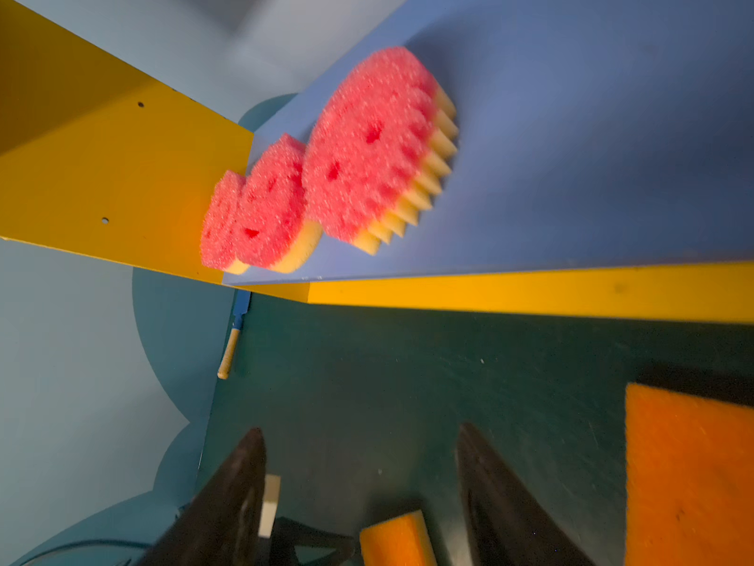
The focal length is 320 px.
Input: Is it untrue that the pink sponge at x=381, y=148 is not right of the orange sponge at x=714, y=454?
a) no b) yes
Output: a)
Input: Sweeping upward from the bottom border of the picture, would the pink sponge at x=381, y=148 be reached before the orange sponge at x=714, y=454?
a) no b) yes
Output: a)
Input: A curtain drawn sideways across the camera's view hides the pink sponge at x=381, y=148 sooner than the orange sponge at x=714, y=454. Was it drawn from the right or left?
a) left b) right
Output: a)
